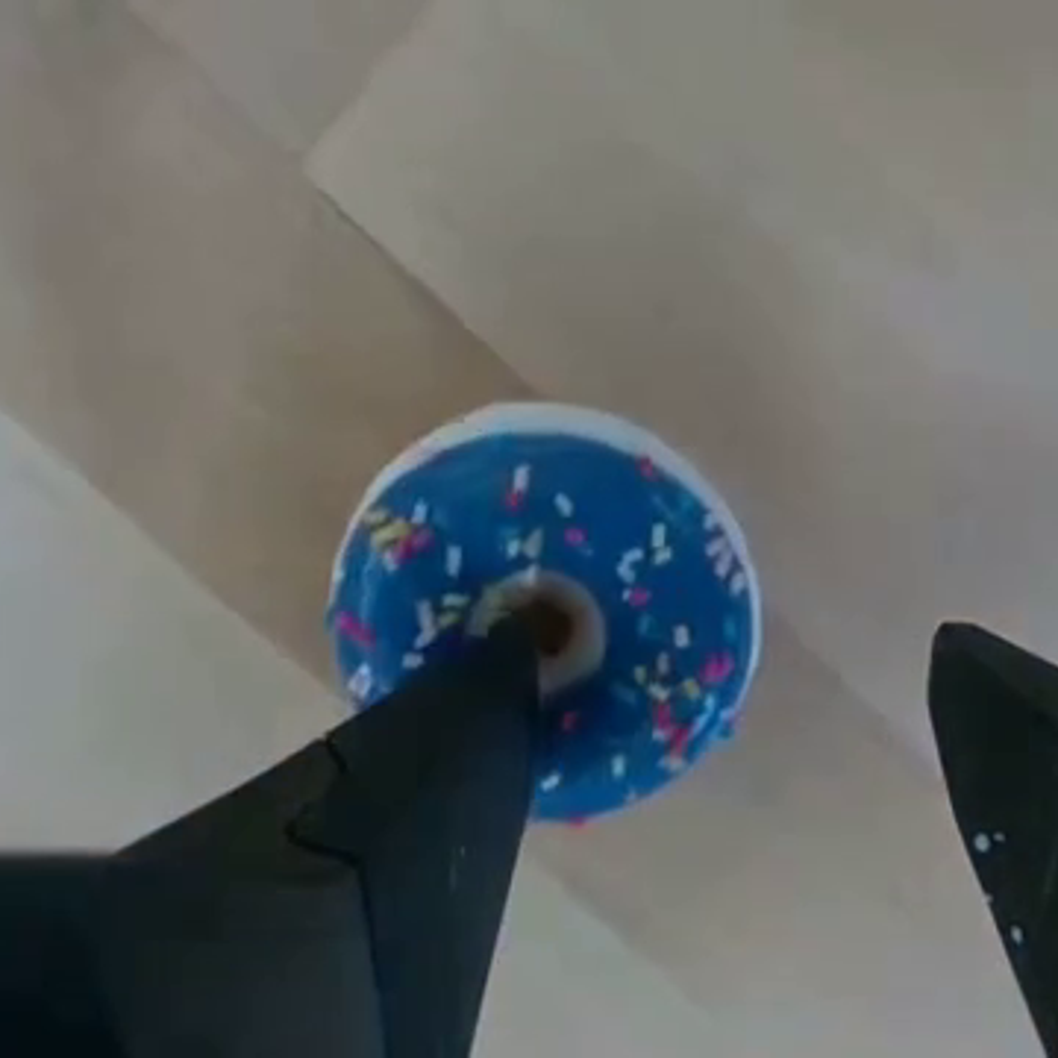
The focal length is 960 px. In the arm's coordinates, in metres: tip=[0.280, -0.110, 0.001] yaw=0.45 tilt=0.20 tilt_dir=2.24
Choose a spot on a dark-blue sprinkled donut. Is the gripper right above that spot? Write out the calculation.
Dark-blue sprinkled donut: pixel (545, 606)
Going straight down, the gripper lands at: (744, 683)
Gap right in the picture ≈ -0.022 m
Gap up in the picture ≈ 0.010 m
Picture right, in the arm's axes = (cos(yaw), sin(yaw)) = (cos(0.45), sin(0.45)) = (0.900, 0.435)
Picture up, in the arm's axes = (-sin(yaw), cos(yaw)) = (-0.435, 0.900)
Move = gap right * picture right + gap up * picture up = -0.022 * (0.900, 0.435) + 0.010 * (-0.435, 0.900) = (-0.024, -0.001) m
Target = tip + move = (0.280, -0.110) + (-0.024, -0.001) = (0.256, -0.111) m
Distance to move = sqrt((-0.024)^2 + (-0.001)^2) = 0.024 m
Lined up (within 0.02 m)? 0.024 >= 0.02, so no
